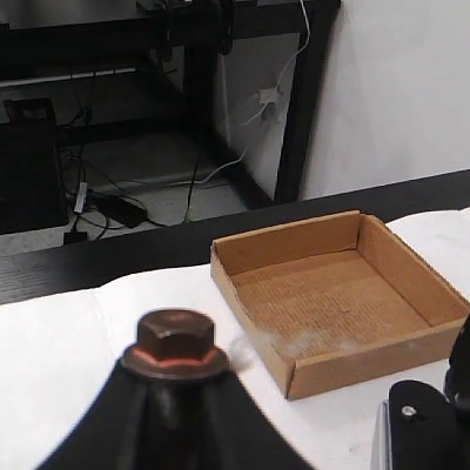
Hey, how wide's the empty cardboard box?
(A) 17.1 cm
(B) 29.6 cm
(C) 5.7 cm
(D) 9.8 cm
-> A
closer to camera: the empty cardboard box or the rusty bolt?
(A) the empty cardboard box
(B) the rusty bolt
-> B
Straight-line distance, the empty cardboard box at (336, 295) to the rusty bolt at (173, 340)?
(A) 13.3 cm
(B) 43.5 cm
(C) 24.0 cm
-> B
